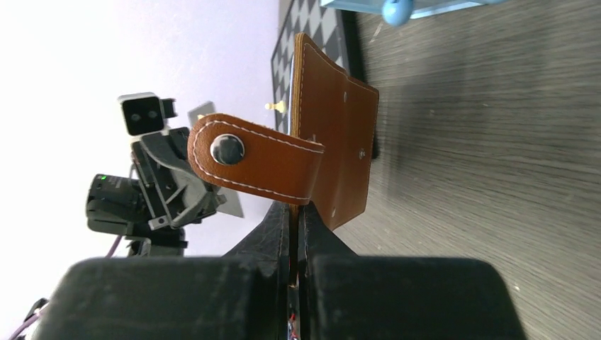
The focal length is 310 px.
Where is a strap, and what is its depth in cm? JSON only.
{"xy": [272, 176], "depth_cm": 10.2}
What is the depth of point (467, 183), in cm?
19.2
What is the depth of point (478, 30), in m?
0.182
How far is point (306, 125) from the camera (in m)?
0.132
